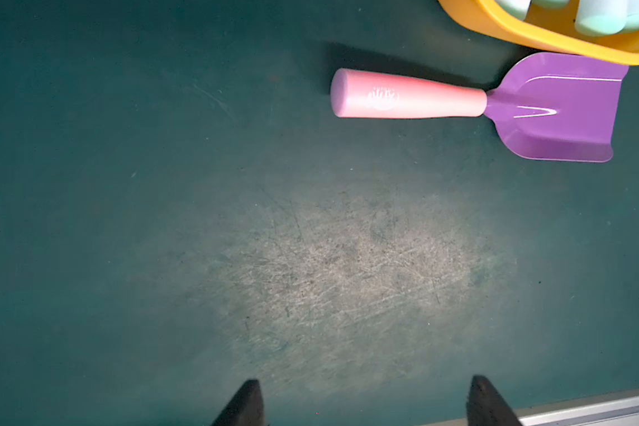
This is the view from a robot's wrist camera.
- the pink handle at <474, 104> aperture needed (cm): 2.3
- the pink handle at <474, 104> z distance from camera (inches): 9.6
